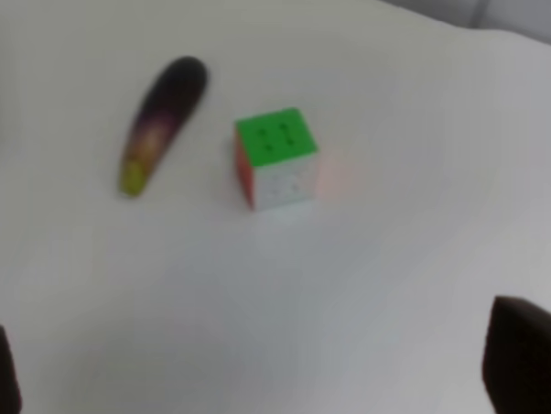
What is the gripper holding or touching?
The gripper does not appear to be holding or touching anything.

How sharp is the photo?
Slightly blurry

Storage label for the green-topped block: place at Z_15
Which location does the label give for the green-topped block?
Z_15

Does the gap between the lens and the point at (370, 251) exceed 100 centimeters?
no

How far is the point at (135, 109) from me, looking through this camera?
52.4 centimeters

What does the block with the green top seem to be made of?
Probably plastic

Find the depth of the point at (482, 274).
41.7 centimeters

am i right that the point at (426, 341) is further from camera than the eggplant seen at (161, 120)
no

